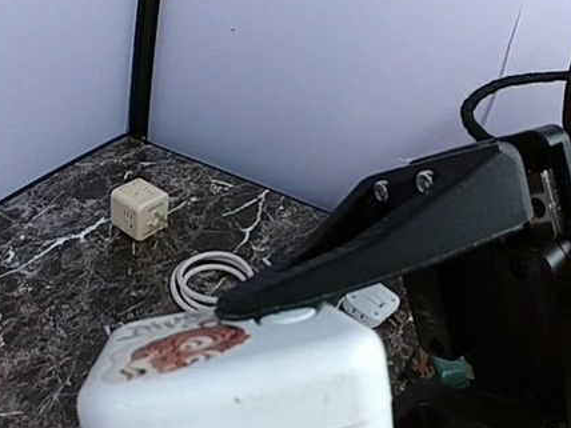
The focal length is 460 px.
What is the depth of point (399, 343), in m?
0.520
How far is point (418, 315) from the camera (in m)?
0.158
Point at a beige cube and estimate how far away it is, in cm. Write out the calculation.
Location: (139, 204)
Opposite edges: (140, 179), (140, 240)
Size in pixels = 240 - 179 = 61 px
True size ~ 8.2 cm
Depth = focal length * true size / size in pixels = 460 * 8.2 / 61 = 61.8 cm
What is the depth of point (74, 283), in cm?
50.7
